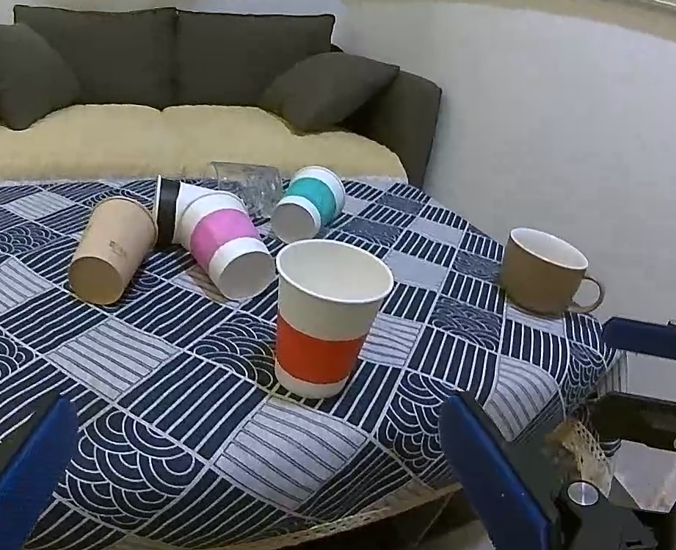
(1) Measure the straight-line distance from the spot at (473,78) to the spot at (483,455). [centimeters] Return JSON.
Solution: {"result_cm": 111.4}
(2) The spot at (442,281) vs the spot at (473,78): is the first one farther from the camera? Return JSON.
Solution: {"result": false}
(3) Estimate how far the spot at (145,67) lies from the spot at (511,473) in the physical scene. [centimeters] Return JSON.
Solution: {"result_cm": 145.0}
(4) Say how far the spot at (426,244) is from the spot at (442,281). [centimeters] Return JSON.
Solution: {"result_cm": 9.7}
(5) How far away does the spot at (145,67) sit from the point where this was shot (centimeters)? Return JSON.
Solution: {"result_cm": 120.4}
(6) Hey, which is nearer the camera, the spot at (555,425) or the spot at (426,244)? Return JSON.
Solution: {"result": "spot at (555,425)"}
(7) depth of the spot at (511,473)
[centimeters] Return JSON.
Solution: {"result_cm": 8.3}
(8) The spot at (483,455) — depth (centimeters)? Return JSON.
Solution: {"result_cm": 9.3}
